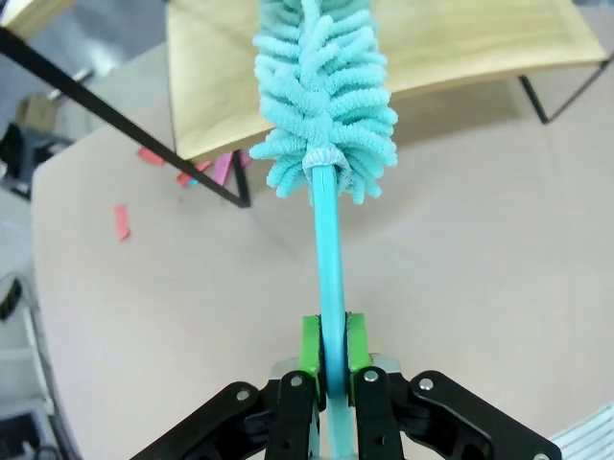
What distance is the duster @ [323, 96] from the camera at? Around 131 mm.
Quick one: depth of the point at [198, 299]? Approximately 402 mm.
Estimate the distance between the camera and the point at [540, 402]. Depth: 321 mm.
What's the depth to the point at [222, 80]? It's roughly 256 mm from the lens.
The duster @ [323, 96] to the point at [222, 80], how far? That's roughly 163 mm.
